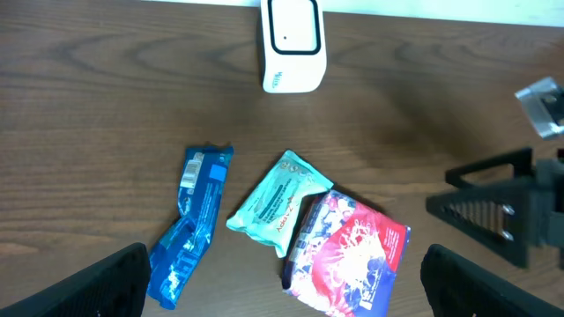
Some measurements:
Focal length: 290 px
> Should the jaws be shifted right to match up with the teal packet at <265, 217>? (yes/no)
No
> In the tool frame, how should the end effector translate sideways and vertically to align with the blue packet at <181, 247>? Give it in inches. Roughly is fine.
4 in left; 6 in down
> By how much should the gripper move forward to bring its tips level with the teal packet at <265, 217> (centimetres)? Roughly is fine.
21 cm
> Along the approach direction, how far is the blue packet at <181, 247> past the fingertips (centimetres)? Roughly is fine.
16 cm
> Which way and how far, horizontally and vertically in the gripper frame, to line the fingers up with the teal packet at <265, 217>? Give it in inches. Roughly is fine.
1 in left; 6 in down
